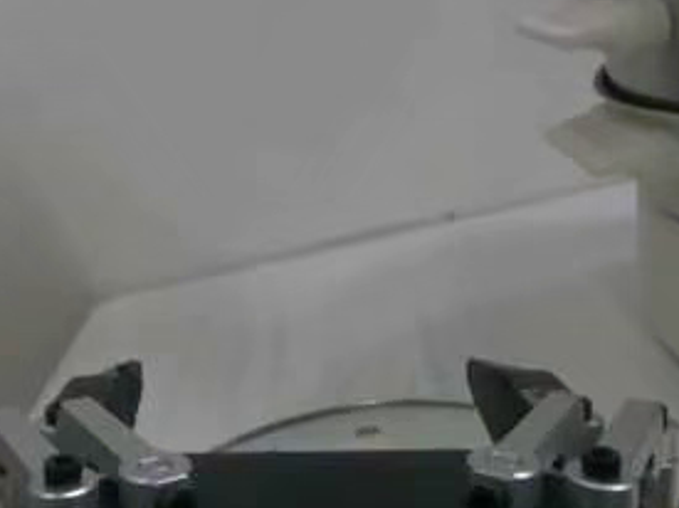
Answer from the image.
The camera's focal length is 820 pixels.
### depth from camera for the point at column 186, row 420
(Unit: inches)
around 19.8 inches

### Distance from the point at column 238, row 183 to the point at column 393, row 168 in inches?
around 5.5 inches

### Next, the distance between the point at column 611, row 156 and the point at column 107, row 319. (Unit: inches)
around 18.2 inches

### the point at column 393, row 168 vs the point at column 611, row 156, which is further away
the point at column 393, row 168

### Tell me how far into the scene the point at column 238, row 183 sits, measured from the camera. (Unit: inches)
around 28.6 inches

